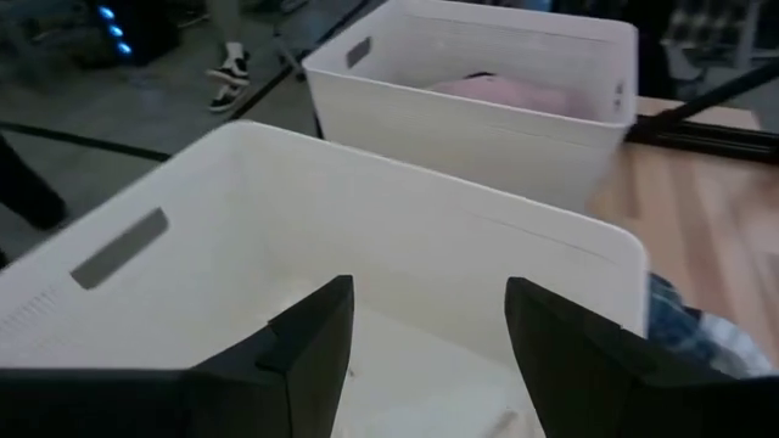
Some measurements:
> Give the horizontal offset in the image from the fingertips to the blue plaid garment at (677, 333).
Right 26.8 cm
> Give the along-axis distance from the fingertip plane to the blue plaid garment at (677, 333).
About 22.7 cm
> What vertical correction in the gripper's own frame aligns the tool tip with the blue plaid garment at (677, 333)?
Down 17.8 cm
